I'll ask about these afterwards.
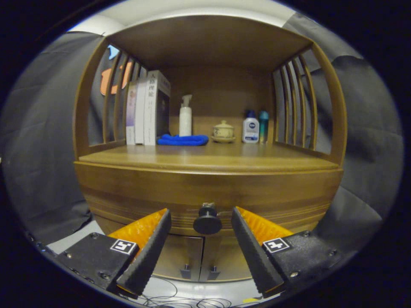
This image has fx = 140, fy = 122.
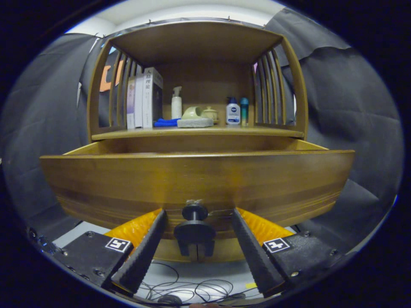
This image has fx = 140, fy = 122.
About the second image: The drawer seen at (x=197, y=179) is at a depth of five inches.
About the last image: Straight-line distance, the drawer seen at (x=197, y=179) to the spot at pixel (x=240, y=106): twenty-one inches.
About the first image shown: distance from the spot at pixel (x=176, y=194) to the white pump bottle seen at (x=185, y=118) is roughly seventeen inches
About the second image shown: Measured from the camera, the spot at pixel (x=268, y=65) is fifteen inches away.
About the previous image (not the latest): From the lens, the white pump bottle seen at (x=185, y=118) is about twenty-one inches away.
